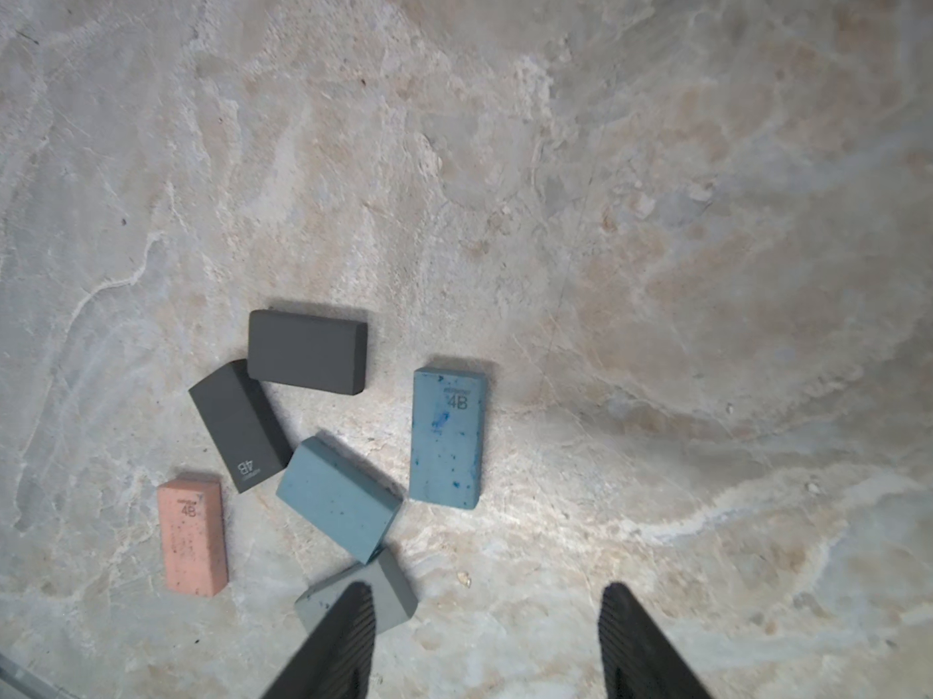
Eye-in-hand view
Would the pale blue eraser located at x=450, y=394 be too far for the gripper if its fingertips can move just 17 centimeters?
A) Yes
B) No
B) No
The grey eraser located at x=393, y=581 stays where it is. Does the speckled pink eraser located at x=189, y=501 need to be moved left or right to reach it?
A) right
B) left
A) right
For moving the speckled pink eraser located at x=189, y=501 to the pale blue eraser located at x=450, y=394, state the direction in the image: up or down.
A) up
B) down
A) up
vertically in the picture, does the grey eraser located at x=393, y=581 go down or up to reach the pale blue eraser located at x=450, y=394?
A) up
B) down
A) up
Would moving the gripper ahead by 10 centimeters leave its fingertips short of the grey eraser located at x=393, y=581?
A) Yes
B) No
B) No
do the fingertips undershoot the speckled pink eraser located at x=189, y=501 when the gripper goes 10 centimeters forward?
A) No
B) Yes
A) No
